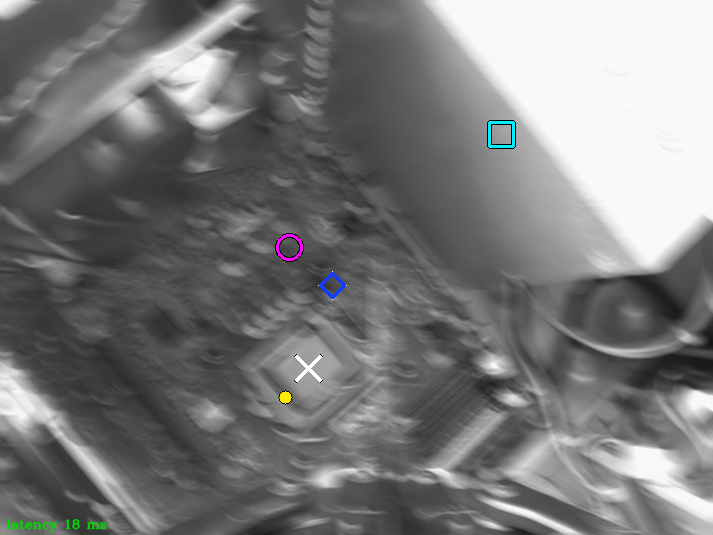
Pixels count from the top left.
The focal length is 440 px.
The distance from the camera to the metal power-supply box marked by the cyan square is 13.2 centimeters.
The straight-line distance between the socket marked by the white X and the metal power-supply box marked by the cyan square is 15.9 centimeters.
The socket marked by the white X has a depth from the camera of 24.0 centimeters.
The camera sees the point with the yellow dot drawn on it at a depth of 23.9 centimeters.
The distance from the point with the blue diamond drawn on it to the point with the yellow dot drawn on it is 6.6 centimeters.
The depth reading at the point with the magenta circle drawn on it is 25.0 centimeters.
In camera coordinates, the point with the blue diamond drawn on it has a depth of 25.1 centimeters.
